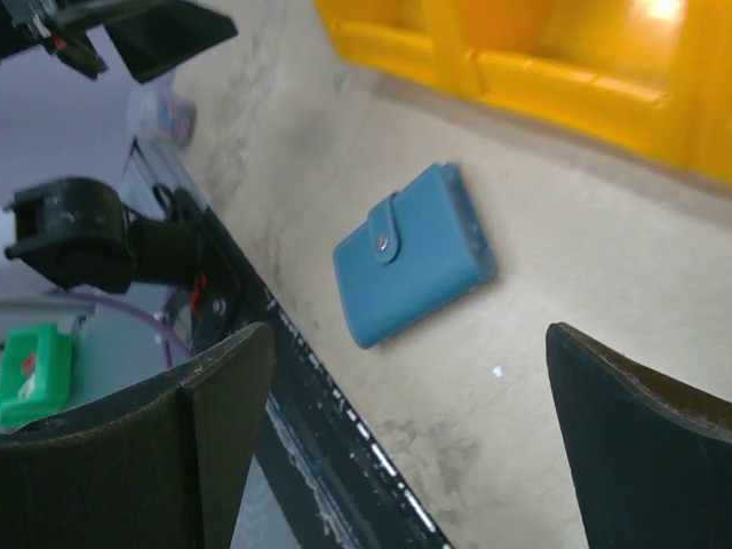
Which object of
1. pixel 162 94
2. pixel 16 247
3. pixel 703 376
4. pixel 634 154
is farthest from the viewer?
pixel 162 94

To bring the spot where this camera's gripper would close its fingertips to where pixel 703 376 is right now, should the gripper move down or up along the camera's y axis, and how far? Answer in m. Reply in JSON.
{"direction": "down", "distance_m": 0.023}

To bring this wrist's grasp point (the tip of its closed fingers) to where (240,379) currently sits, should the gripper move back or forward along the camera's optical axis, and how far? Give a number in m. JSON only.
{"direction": "back", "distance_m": 0.026}

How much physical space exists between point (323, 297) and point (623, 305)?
0.222 m

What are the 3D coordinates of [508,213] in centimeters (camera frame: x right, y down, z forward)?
(7.6, -3.3, 26.0)

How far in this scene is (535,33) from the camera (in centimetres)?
24.6

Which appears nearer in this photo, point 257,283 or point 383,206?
point 383,206

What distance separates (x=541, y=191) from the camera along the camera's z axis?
246mm

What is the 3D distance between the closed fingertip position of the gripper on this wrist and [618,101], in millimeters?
121

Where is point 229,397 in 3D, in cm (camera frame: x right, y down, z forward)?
(-3.1, 2.8, 11.5)

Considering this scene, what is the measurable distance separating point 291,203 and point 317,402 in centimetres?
16.3

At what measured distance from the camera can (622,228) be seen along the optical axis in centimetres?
21.4

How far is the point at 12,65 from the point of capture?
0.602m

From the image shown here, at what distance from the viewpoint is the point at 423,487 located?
28.9 centimetres

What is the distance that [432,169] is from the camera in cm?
27.7

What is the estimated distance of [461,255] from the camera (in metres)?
0.258

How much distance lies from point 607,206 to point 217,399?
7.50 inches

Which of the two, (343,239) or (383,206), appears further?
(343,239)

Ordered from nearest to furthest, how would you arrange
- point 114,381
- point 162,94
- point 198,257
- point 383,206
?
point 383,206
point 198,257
point 162,94
point 114,381

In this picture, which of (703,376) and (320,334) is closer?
(703,376)

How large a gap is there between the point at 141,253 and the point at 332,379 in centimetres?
22.4

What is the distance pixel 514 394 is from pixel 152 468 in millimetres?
202

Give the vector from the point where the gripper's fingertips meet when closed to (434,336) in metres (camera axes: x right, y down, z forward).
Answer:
(0.028, 0.019, 0.143)

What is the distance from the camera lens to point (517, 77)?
215 mm

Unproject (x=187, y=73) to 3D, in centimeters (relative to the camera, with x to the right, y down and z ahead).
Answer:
(-21.0, -23.7, 61.0)

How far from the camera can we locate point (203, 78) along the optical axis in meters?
0.575

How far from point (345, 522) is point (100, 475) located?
0.296m
